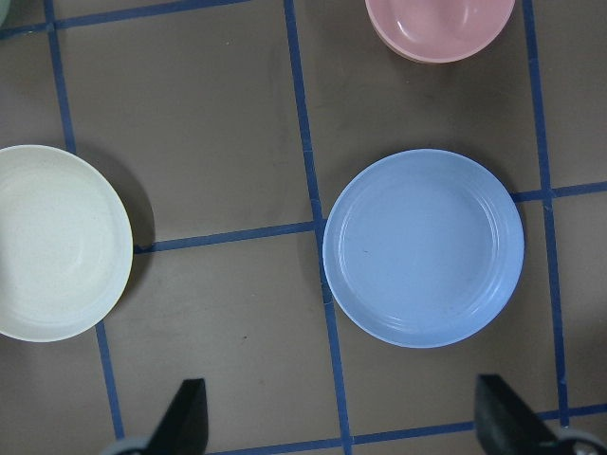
depth of the spot at 130,25	45.1cm
distance from camera to the spot at 505,287	45.0cm
range the spot at 359,342 to the spot at 130,25	40.9cm
estimated depth of the spot at 247,414	48.4cm
the spot at 359,342 depth value	47.5cm
